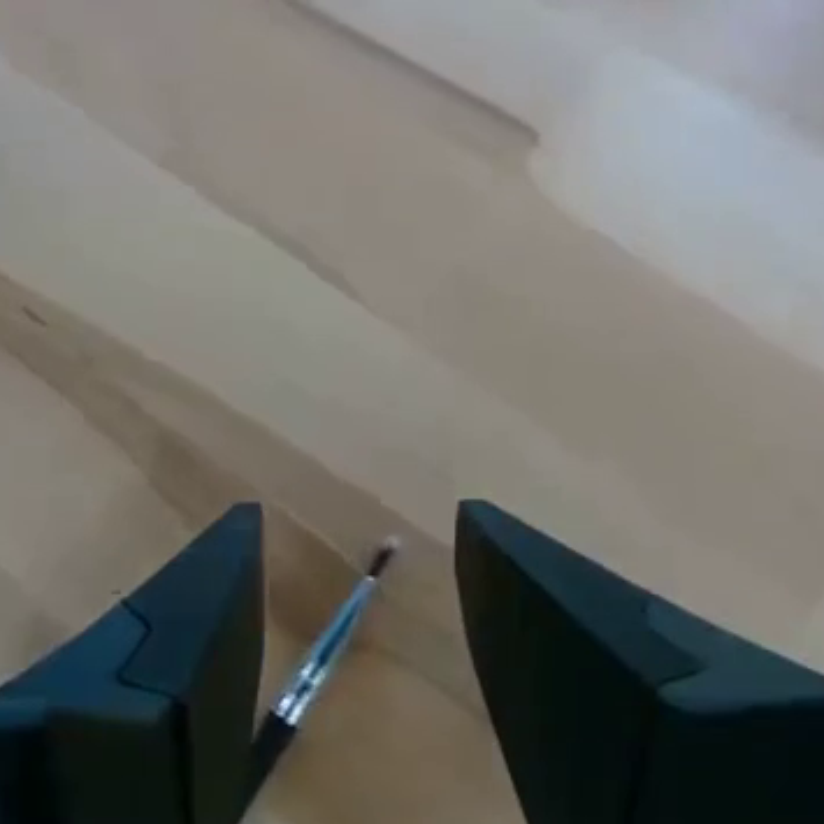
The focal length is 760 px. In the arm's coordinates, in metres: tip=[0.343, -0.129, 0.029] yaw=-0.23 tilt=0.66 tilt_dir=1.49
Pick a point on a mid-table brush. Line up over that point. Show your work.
Mid-table brush: at (319, 662)
Where the gripper would land: (378, 565)
Gap right in the image ≈ -0.012 m
Gap up in the image ≈ -0.018 m
Image right, in the arm's axes = (cos(yaw), sin(yaw)) = (cos(-0.23), sin(-0.23)) = (0.974, -0.228)
Image up, in the arm's axes = (-sin(yaw), cos(yaw)) = (0.228, 0.974)
Move = gap right × image right + gap up × image up = -0.012 × (0.974, -0.228) + (-0.018) × (0.228, 0.974) = (-0.016, -0.015) m
Goal = tip + move = (0.343, -0.129) + (-0.016, -0.015) = (0.327, -0.144) m
Length of the move = √((-0.016)² + (-0.015)²) = 0.022 m
Lined up already (within 0.02 m)? 0.022 ≥ 0.02, so no
